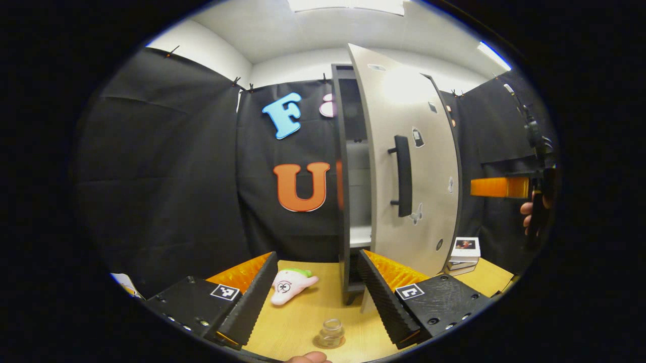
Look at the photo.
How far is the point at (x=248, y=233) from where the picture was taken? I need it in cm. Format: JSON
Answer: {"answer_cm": 86.1}
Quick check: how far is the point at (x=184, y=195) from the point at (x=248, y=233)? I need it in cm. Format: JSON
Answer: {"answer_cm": 46.4}
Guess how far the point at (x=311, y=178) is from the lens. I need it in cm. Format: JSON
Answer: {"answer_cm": 83.3}
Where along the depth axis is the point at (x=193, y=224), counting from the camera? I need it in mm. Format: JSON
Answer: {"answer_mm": 551}
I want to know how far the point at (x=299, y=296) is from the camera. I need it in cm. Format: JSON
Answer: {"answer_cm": 49.0}
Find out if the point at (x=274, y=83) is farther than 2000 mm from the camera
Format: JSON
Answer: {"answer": false}
